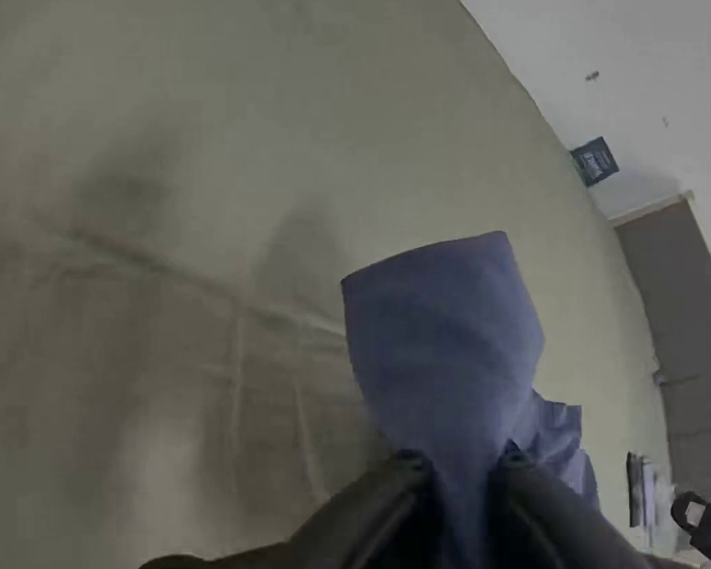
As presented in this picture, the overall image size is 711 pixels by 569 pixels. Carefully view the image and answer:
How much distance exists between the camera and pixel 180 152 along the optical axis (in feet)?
0.611

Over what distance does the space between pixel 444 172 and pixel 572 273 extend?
37.6 centimetres

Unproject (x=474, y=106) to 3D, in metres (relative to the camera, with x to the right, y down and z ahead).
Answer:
(0.165, -0.266, 0.515)

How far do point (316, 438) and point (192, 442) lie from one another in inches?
2.64

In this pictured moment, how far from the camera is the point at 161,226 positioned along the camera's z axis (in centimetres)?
17.1

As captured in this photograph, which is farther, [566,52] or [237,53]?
[566,52]

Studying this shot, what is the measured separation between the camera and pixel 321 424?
0.199m

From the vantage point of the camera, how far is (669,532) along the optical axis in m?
0.576

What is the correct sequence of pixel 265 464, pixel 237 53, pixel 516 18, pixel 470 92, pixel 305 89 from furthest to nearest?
pixel 516 18
pixel 470 92
pixel 305 89
pixel 237 53
pixel 265 464

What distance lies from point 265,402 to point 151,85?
17.6cm

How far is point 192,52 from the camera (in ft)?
0.664

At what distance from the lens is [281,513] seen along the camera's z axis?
0.541 ft

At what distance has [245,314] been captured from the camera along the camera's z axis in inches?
7.47

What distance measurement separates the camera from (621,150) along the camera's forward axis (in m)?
0.996

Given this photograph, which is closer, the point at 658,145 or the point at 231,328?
the point at 231,328

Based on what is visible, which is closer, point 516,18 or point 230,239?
point 230,239

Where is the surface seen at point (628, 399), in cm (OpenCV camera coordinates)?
(54.2, 24.8, 63.1)

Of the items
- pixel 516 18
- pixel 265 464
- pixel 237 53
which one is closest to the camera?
pixel 265 464

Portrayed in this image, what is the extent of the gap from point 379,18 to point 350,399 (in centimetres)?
41.2

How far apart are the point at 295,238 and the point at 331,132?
0.322ft

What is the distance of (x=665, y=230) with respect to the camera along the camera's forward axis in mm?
1000

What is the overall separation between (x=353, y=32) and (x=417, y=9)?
0.254m

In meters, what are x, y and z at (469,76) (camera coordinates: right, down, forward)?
(0.170, -0.344, 0.555)
